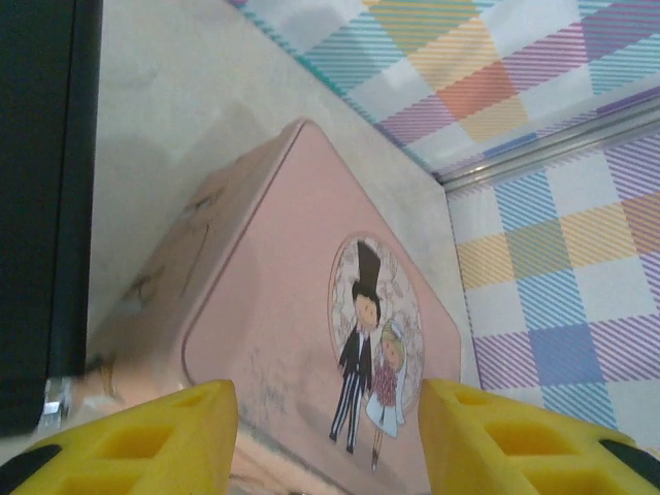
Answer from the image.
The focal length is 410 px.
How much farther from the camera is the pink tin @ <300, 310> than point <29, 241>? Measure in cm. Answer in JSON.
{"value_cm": 7.0}
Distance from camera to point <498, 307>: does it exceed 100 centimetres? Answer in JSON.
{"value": false}
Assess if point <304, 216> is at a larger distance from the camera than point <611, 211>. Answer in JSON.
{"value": false}
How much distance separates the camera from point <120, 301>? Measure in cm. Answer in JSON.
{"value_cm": 20.9}
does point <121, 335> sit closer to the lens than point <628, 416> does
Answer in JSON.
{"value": true}
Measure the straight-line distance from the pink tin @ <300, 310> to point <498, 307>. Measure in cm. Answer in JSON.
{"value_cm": 60.8}
